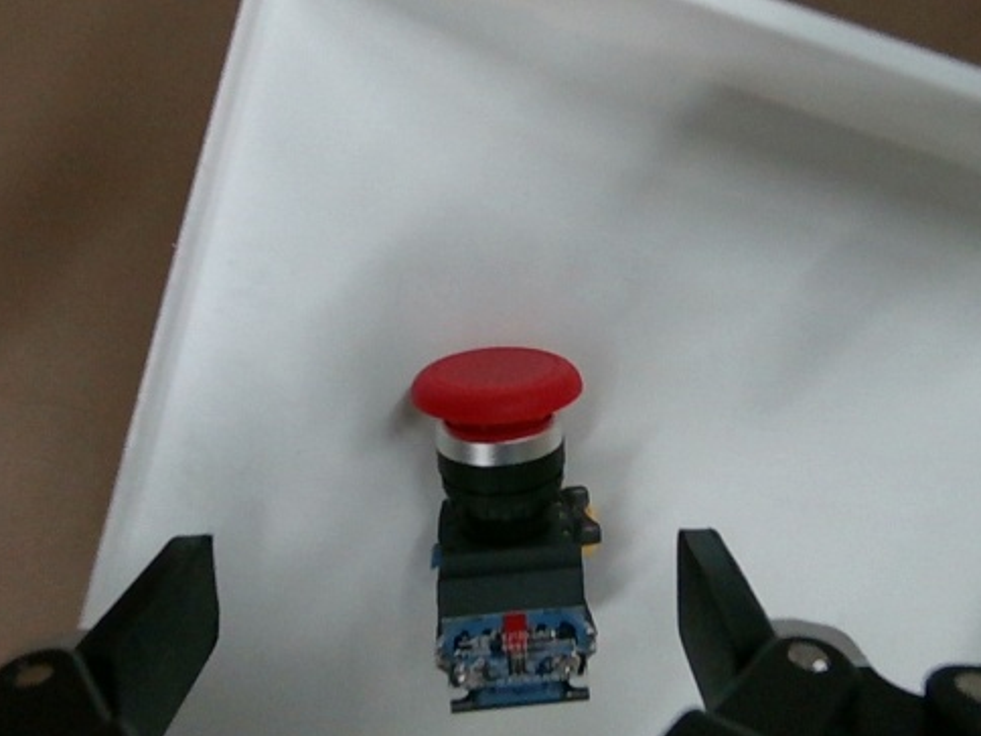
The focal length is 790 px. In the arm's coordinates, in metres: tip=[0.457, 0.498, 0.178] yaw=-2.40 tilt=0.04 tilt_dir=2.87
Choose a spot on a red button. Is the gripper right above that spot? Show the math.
Red button: pixel (491, 394)
Spot straight below the gripper: (450, 490)
Gap right in the picture ≈ 0.010 m
Gap up in the picture ≈ 0.025 m
Picture right, in the arm's axes = (cos(yaw), sin(yaw)) = (cos(-2.40), sin(-2.40)) = (-0.737, -0.675)
Picture up, in the arm's axes = (-sin(yaw), cos(yaw)) = (0.675, -0.737)
Move = gap right × picture right + gap up × picture up = 0.010 × (-0.737, -0.675) + 0.025 × (0.675, -0.737) = (0.010, -0.025) m
Goal = tip + move = (0.457, 0.498) + (0.010, -0.025) = (0.467, 0.473) m
Distance to move = √(0.010² + (-0.025)²) = 0.027 m
Lined up (within 0.02 m)? 0.027 ≥ 0.02, so no
